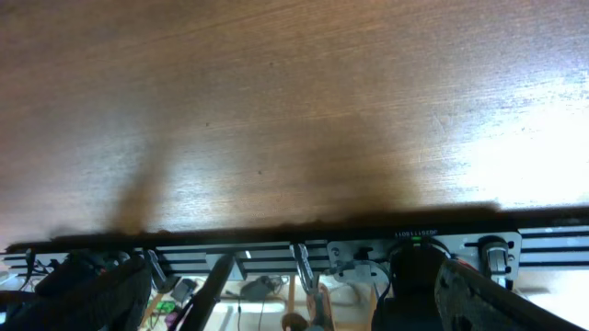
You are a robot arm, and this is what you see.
> Tell me if the surface at <215, 15> is nearer to the camera than 0.7 m. Return a boolean.
True
> the depth at the surface at <291, 38>? Report lengths in m.
That's 0.282 m.
> Say whether the surface at <484, 36> is located less than 0.4 m from the camera that shot this. Return a boolean.
True
> If I'm looking through this camera, how far away is the surface at <89, 103>? Report lengths in m.
Depth: 0.363 m.
